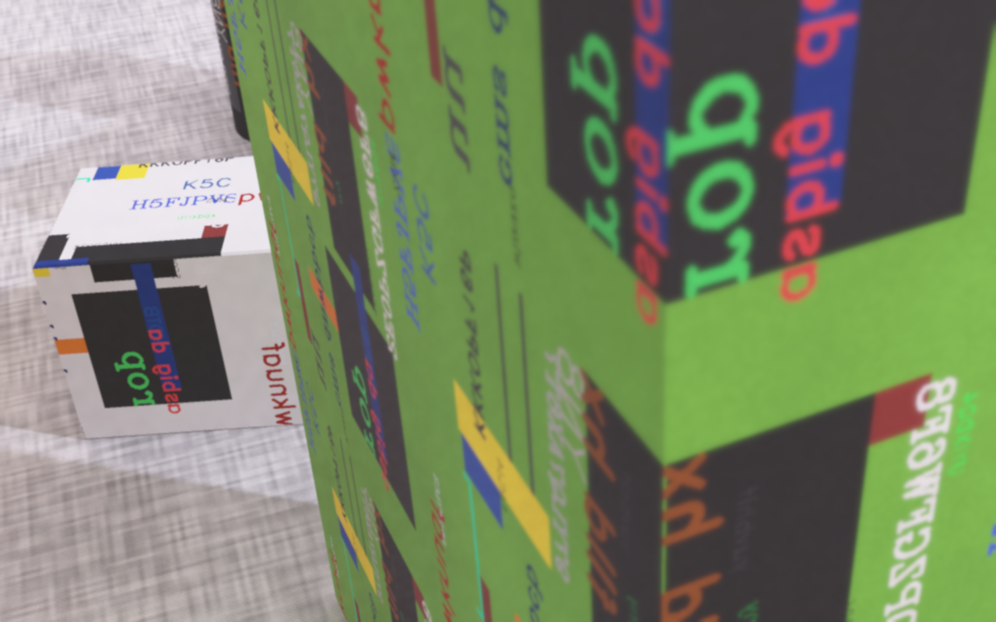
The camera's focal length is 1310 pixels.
- the surface at (x=994, y=519) / the surface at (x=312, y=538) distance: 29 centimetres
- depth to the surface at (x=891, y=31): 11 centimetres
- depth to the surface at (x=787, y=500): 14 centimetres
- farther from viewpoint the surface at (x=312, y=538) vs the surface at (x=802, y=367): the surface at (x=312, y=538)
- closest between the surface at (x=825, y=172) and the surface at (x=994, y=519): the surface at (x=825, y=172)
- distance between the surface at (x=891, y=31) and the surface at (x=787, y=500): 5 centimetres
- the surface at (x=359, y=231) range from camera: 22 centimetres
